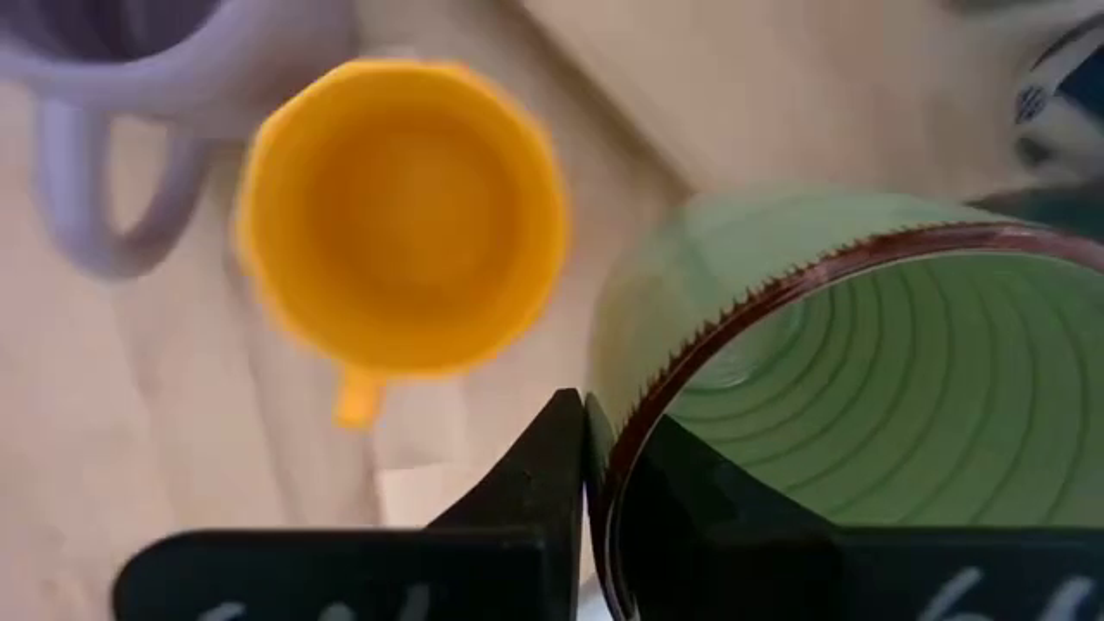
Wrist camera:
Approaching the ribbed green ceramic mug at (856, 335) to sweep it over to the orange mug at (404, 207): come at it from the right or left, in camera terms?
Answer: right
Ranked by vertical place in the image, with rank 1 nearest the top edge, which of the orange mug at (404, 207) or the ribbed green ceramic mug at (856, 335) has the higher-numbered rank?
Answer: the ribbed green ceramic mug
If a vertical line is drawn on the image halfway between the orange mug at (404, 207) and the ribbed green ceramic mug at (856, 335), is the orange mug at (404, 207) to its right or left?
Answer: left
